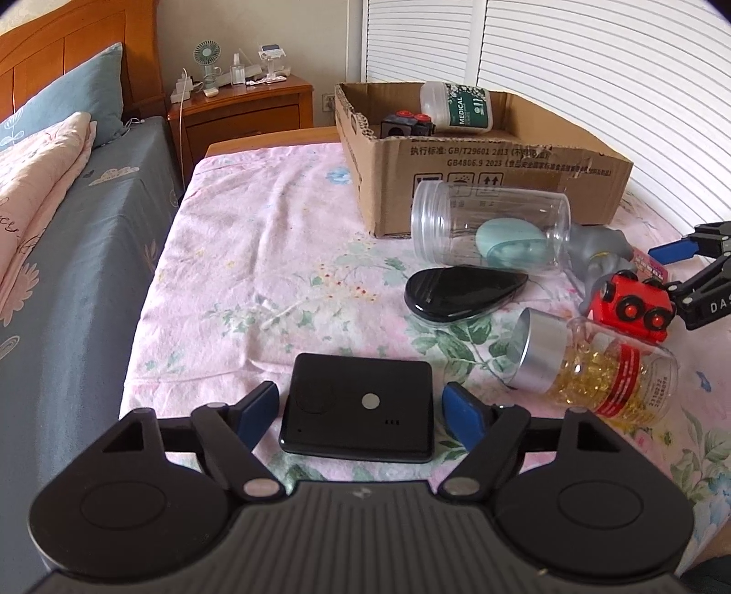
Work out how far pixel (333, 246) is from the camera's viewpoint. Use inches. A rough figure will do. About 9 inches from the camera.
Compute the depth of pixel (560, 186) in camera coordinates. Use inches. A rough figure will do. About 9 inches from the camera.
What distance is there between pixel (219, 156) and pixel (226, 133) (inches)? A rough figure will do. ~29 inches
